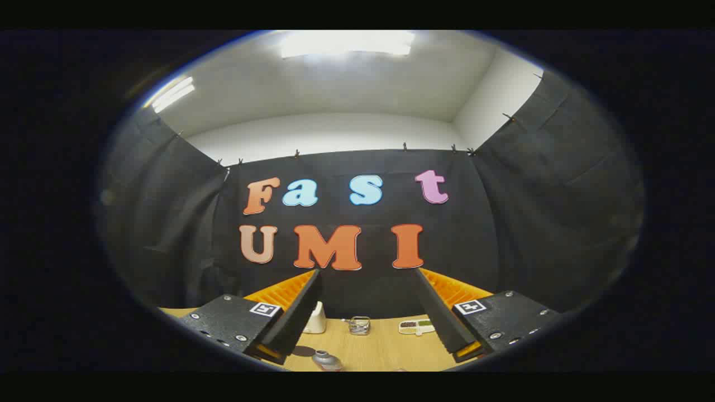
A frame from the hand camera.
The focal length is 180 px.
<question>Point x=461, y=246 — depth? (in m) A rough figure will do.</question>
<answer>0.92m.</answer>
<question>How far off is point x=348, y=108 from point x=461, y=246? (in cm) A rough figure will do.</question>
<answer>Approximately 203cm.</answer>
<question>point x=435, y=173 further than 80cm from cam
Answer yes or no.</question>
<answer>Yes</answer>
